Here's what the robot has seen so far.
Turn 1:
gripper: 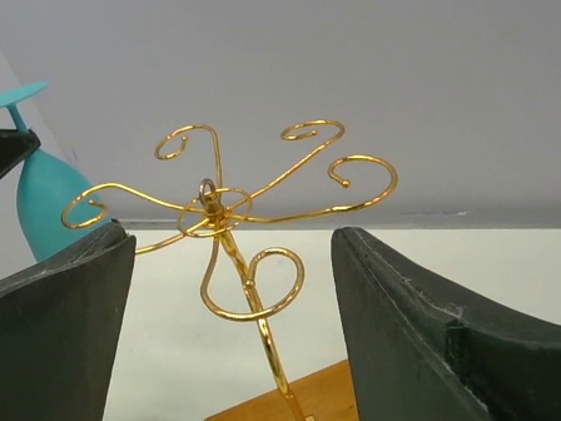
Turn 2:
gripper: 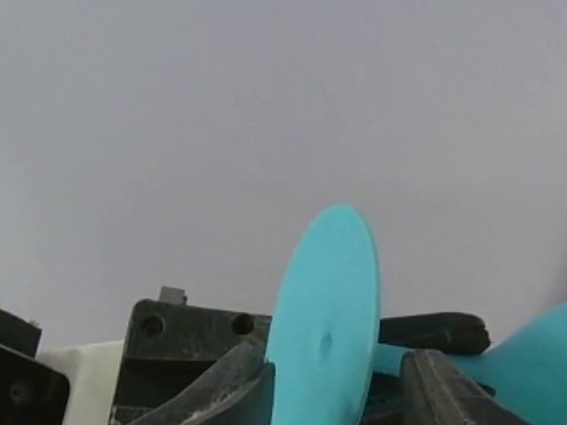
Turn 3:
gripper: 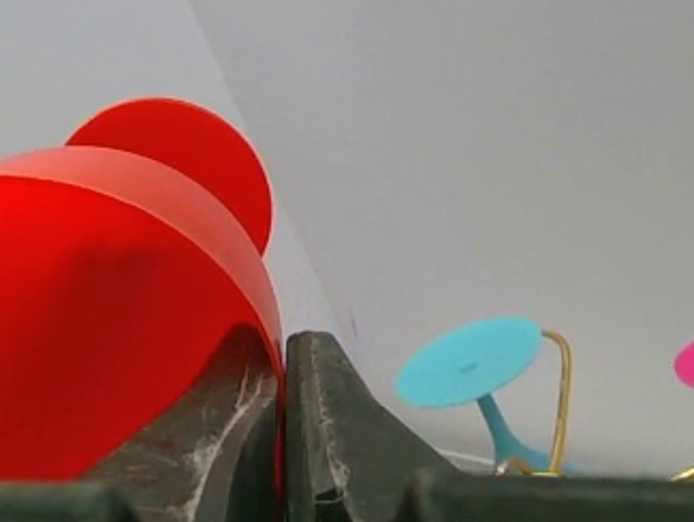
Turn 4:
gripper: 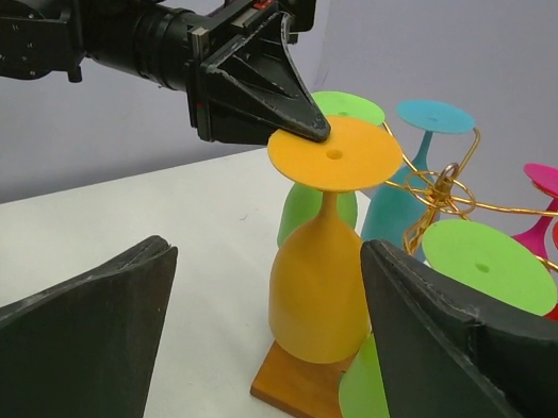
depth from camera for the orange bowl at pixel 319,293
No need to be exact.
The orange bowl at pixel 319,293 sits about 28cm away.

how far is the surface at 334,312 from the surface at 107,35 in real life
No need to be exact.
Straight line: 25cm.

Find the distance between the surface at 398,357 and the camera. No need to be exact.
Depth: 11cm.

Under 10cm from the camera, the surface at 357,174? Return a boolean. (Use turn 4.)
False

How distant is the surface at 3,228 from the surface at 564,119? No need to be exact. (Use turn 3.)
59cm or so.

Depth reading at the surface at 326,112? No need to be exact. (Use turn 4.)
38cm, roughly.

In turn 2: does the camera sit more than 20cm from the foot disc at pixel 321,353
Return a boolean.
False

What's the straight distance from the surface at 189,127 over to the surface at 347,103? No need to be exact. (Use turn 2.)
I'd say 14cm.

